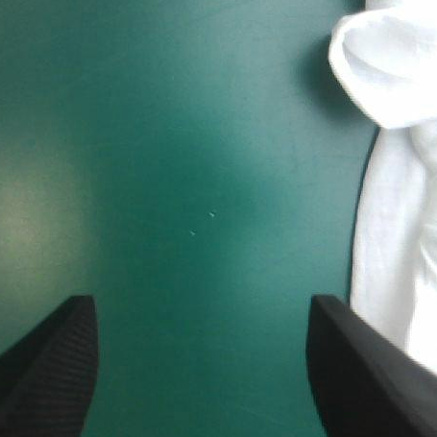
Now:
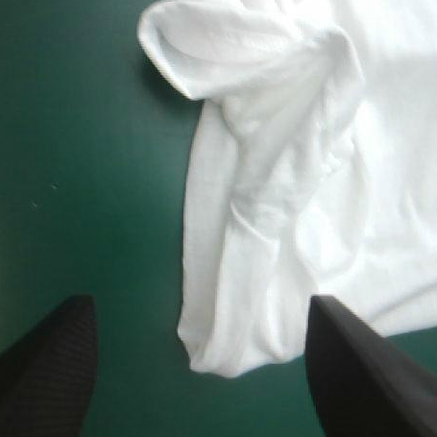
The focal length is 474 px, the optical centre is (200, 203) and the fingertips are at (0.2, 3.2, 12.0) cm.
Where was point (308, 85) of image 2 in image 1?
out of view
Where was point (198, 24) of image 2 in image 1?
[402, 38]
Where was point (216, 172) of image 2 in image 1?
[398, 204]
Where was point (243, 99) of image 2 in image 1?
out of view
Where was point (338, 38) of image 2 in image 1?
out of view
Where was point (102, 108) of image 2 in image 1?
[264, 126]
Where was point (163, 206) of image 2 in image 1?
[330, 238]
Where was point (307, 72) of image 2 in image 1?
out of view
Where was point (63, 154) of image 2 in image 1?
[221, 178]
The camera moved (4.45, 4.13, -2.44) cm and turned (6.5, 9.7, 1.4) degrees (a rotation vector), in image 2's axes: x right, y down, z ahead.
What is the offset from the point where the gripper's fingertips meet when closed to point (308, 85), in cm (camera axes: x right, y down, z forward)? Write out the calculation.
Match in image 1: out of view, so can't triangulate
Estimated depth: about 23.7 cm
Right of the camera = (x - centre x) * depth / focal length = (308 - 200) * 23.7 / 474 = 5.4 cm
Down from the camera = (y - centre y) * depth / focal length = (85 - 203) * 23.7 / 474 = -5.9 cm
Offset = (right, down, depth) - fingertips = (5.4, -5.9, 23.7) - (0.2, 3.2, 12.0) = (5.2, -9.1, 11.7) cm
Would closing now pinch that exact spot? no
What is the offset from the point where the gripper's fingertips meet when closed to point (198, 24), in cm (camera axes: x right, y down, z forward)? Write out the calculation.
Match in image 1: (402, 38)
Lens distortion: small
Without the rotation = (402, 38) rotated by (-6.5, -9.7, -1.4) degrees = (305, 100)
Shift in x = 305 - 198 = 107 px
Pixels from centre = 305 - 200 = 105 px
Depth = (focal length * move right - pixels from centre * move ahead) / shift = (474 * 4.45 - 105 * (-2.44)) / 107 = (2109.3 - (-256.2)) / 107 = 2365.5 / 107 = 22.1 cm
Right of the camera = (x - centre x) * depth / focal length = (198 - 200) * 22.1 / 474 = -0.1 cm
Down from the camera = (y - centre y) * depth / focal length = (24 - 203) * 22.1 / 474 = -8.3 cm
Offset = (right, down, depth) - fingertips = (-0.1, -8.3, 22.1) - (0.2, 3.2, 12.0) = (-0.3, -11.5, 10.1) cm
Would closing now pinch that exact spot? no
